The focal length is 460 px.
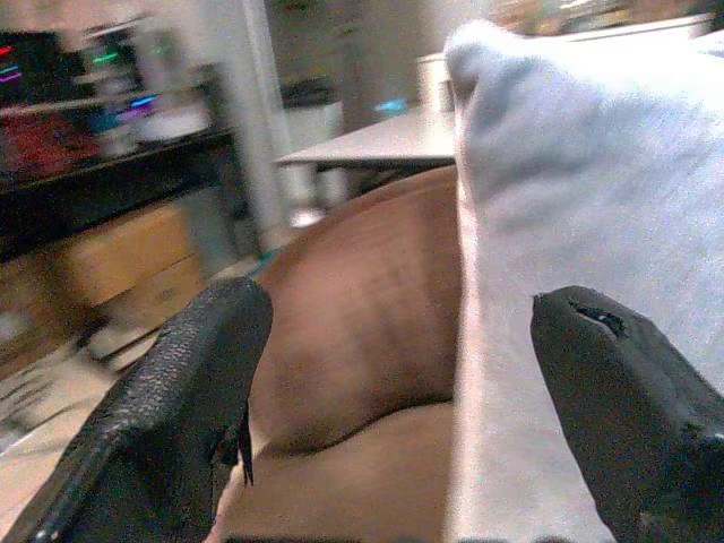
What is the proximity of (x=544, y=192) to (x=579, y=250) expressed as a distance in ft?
0.088

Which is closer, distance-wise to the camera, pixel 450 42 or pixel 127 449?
pixel 127 449

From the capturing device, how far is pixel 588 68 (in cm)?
17.5

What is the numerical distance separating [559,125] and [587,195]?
2.9 cm

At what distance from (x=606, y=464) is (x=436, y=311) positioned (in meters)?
0.652

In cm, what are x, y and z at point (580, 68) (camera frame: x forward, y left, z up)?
(17.5, -8.3, 7.8)

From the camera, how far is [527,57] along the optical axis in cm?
18.2

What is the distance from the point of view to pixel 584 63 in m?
0.176

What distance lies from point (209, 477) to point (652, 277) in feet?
0.534

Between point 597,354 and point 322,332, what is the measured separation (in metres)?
0.623

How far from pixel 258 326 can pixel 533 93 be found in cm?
14.9

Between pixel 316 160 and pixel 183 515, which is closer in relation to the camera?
pixel 183 515

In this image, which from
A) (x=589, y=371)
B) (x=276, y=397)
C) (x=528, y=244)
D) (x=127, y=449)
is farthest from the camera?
(x=276, y=397)

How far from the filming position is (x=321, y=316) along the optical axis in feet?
2.257

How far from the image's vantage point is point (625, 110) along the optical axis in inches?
6.61

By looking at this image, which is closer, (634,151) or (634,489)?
(634,489)

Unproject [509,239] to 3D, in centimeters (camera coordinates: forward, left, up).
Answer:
(20.2, -6.3, 1.4)

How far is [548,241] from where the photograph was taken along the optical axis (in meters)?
0.188

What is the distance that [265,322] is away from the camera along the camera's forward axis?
9.6 centimetres

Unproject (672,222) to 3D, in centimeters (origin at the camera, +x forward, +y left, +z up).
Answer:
(16.4, -11.0, 1.8)

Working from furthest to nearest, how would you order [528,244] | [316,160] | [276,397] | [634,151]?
1. [316,160]
2. [276,397]
3. [528,244]
4. [634,151]

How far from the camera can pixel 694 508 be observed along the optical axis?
6.0 centimetres

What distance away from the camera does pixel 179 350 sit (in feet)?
0.226
